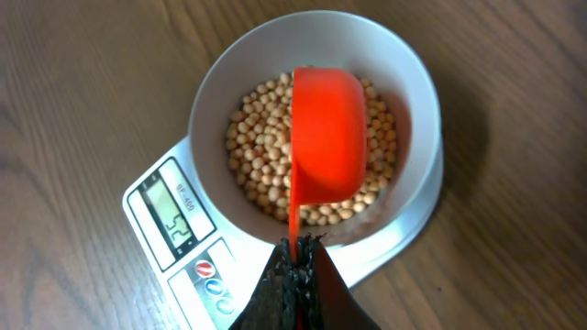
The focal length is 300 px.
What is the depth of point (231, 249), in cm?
20.1
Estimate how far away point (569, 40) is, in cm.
20.3
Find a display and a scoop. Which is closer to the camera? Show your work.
Display: pixel (178, 232), depth ≈ 21.5 cm
Scoop: pixel (328, 125), depth ≈ 11.7 cm
Compare the depths: 11.7 < 21.5
Answer: scoop
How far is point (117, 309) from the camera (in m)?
0.23
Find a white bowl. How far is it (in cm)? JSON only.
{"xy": [318, 38], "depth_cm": 16.3}
